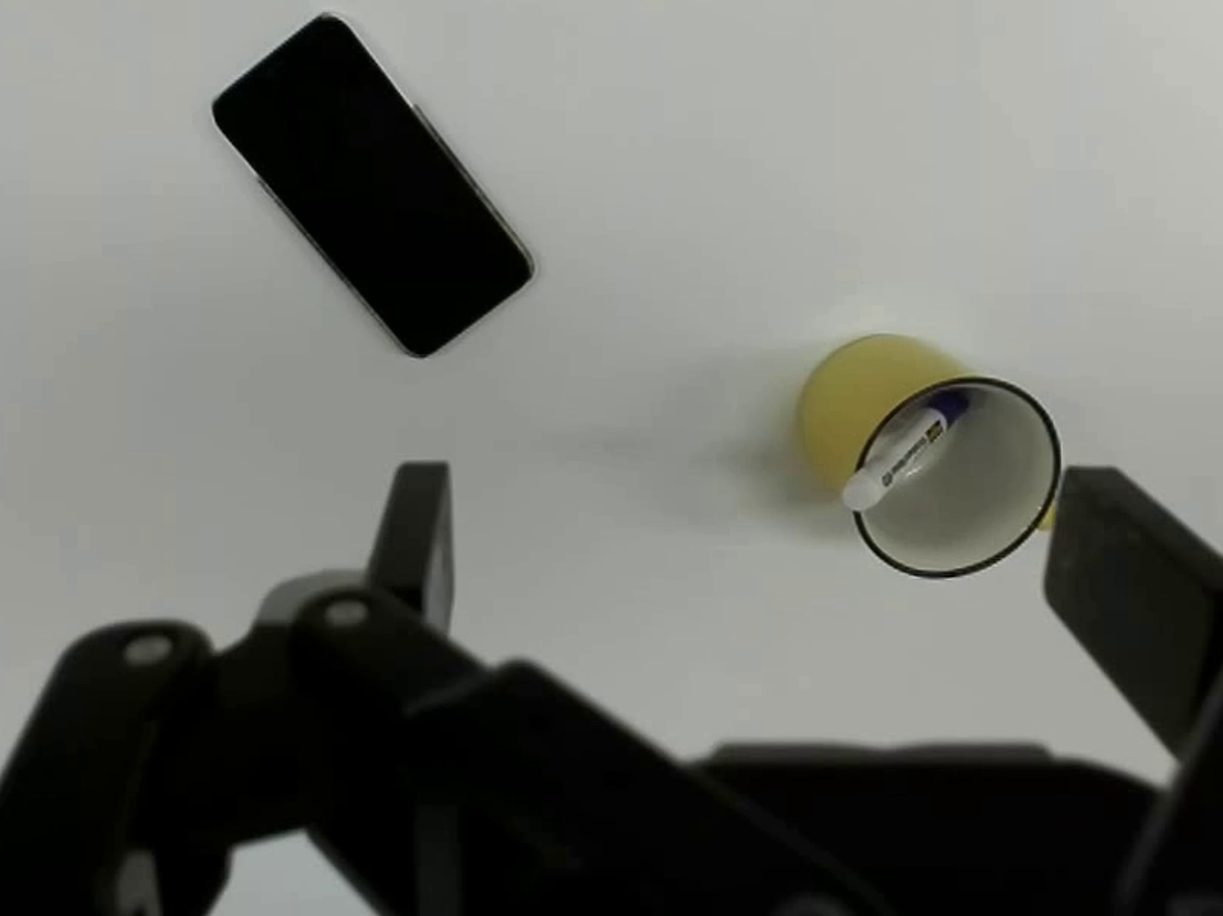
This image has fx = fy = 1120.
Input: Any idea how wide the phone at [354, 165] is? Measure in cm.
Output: approx. 7.3 cm
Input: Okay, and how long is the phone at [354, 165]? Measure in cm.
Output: approx. 14.6 cm
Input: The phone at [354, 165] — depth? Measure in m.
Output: approx. 0.490 m
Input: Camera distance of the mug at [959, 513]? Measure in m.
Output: approx. 0.530 m
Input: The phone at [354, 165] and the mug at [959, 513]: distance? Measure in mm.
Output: approx. 323 mm
